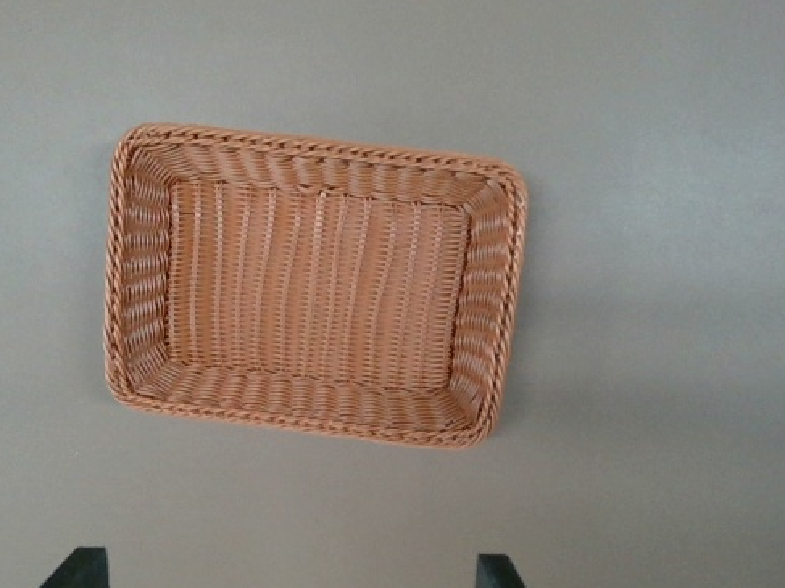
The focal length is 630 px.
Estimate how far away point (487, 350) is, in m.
0.54
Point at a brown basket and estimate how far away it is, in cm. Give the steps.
Pixel: (307, 284)
Edges: (108, 262), (513, 308)
Apparent size = √((513 - 108)² + (308 - 262)²) = 408 px
Real size ≈ 34.2 cm
Distance from the camera = focal length × real size / apparent size = 630 × 34.2 / 408 = 52.8 cm
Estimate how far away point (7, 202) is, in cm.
58.4
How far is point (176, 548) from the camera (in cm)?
63.7
